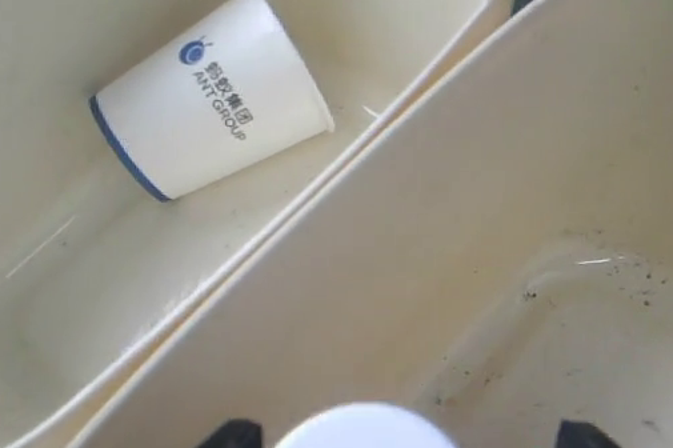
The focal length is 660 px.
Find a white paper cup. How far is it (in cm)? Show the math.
Position in the image: (211, 98)
Edge pixels: (121, 161), (299, 53)
Apparent span = √((299 - 121)² + (161 - 53)²) = 208 px
True span ≈ 8.8 cm
Depth = focal length · true span / apparent span = 660 · 8.8 / 208 = 27.9 cm
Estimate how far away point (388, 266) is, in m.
0.188
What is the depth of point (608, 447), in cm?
10.7
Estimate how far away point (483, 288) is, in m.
0.262
